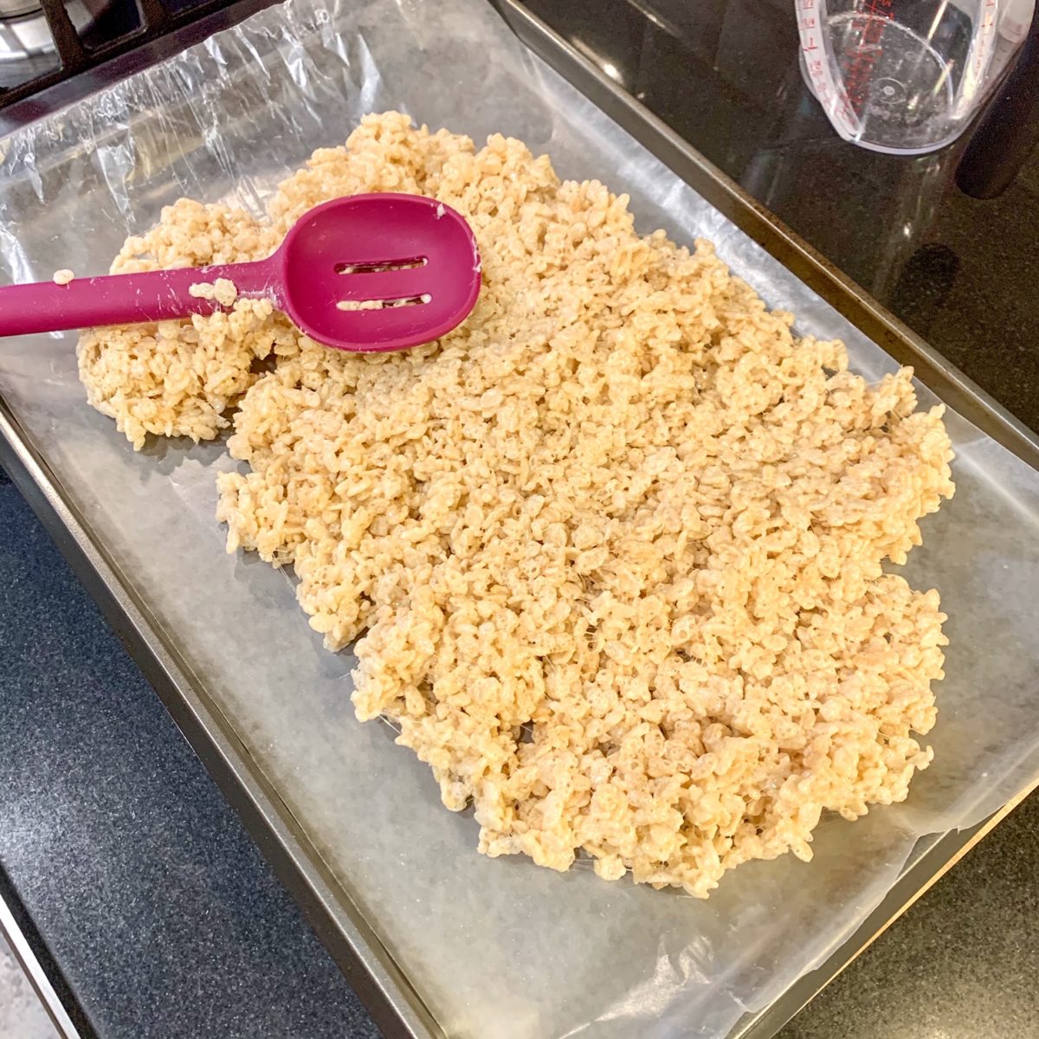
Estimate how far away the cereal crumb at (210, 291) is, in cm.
53.4
